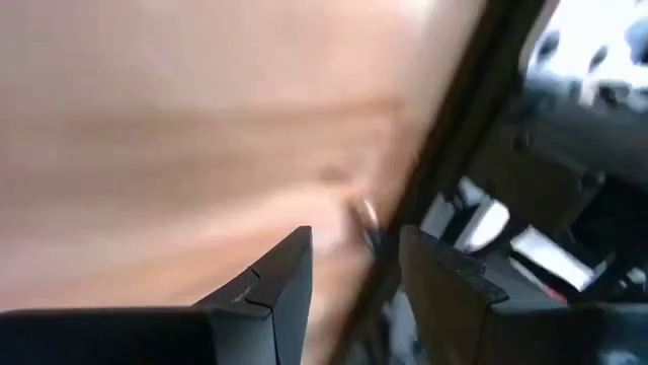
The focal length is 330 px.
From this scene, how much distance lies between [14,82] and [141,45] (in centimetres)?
2.6

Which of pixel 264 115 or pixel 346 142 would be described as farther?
pixel 346 142

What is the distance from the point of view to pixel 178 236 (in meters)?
0.115

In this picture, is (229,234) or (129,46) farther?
(229,234)

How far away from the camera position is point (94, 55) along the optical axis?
2.88 inches

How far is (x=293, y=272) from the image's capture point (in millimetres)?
73

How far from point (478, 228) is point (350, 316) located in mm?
117

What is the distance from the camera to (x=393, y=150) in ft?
0.513

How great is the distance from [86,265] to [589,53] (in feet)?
0.695

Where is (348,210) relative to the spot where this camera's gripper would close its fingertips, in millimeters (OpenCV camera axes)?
(-1, -5, 54)

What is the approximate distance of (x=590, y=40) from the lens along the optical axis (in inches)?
5.55

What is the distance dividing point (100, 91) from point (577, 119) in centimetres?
15.0

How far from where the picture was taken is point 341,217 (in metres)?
0.163

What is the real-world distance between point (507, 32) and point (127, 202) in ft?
0.511

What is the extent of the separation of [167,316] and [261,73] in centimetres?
7.9

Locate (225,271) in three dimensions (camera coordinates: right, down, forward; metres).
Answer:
(-0.044, 0.037, 0.138)

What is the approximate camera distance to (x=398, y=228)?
19.0 centimetres

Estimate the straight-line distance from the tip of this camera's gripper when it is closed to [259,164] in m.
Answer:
0.044

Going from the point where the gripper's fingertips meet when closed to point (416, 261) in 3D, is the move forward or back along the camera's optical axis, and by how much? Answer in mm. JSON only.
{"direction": "back", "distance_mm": 19}

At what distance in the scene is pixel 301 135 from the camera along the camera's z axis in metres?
0.120

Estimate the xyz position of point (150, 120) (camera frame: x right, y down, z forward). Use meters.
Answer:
(-0.048, -0.017, 0.088)

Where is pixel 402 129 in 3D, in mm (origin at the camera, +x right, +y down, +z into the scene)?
(33, -25, 151)

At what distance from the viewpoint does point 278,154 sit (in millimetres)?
120

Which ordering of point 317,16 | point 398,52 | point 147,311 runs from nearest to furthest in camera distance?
1. point 147,311
2. point 317,16
3. point 398,52

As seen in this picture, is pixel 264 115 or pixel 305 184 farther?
pixel 305 184

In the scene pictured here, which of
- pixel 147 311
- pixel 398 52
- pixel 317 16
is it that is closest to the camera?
pixel 147 311

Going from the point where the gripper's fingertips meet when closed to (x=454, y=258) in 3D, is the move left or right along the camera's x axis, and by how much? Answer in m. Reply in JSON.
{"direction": "right", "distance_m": 0.020}
